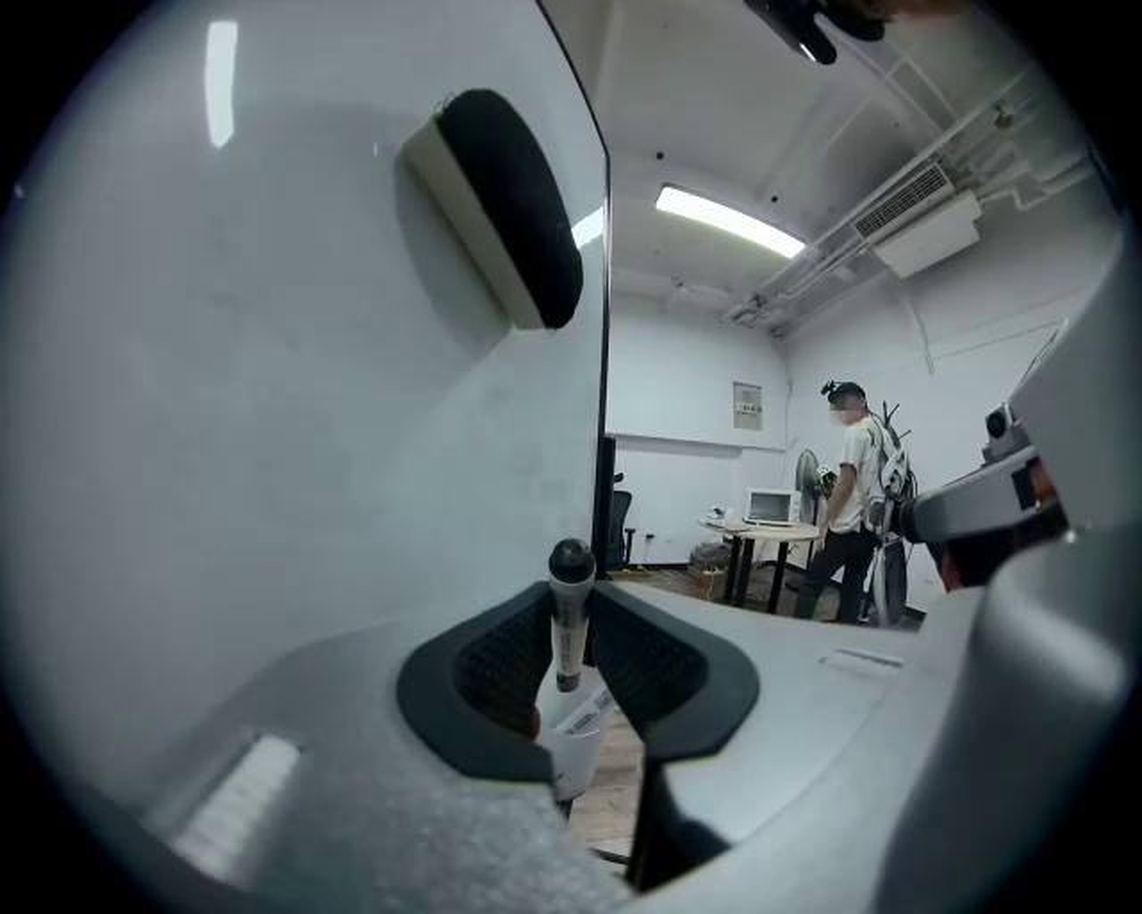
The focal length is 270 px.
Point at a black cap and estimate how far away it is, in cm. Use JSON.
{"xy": [573, 563], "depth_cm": 9.8}
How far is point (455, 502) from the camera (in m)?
0.12
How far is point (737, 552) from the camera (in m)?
2.01
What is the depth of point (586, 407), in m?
0.30
